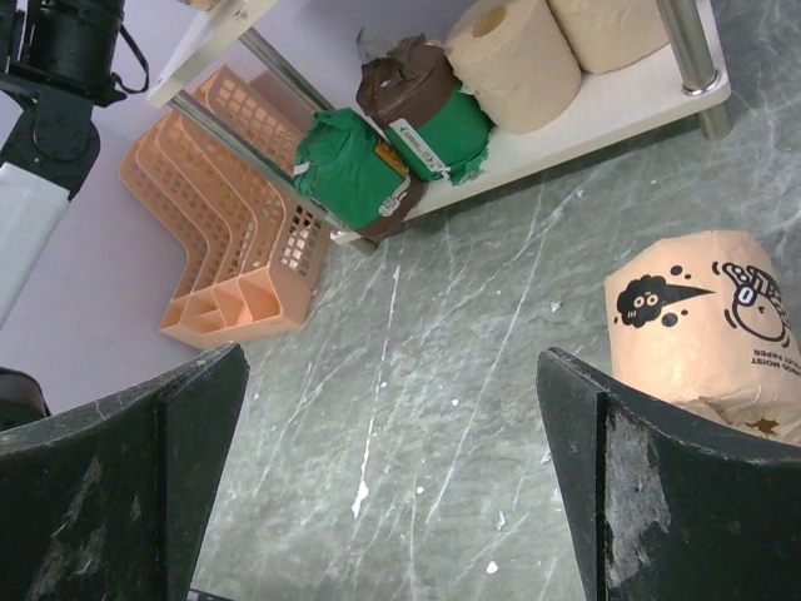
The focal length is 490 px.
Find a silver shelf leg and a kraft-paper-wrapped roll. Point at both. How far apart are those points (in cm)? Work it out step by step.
Silver shelf leg: pixel (688, 34), depth ≈ 38.8 cm
Kraft-paper-wrapped roll: pixel (507, 49), depth ≈ 47.2 cm
Offset in the image plane ≈ 13.2 cm
Depth offset = 47.2 - 38.8 = 8.4 cm
Total distance = √(offset in the image plane² + depth offset²) = √(13.2² + 8.4²) = 15.6 cm
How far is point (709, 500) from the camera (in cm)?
6.9
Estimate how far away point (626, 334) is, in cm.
34.3
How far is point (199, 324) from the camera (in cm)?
89.2
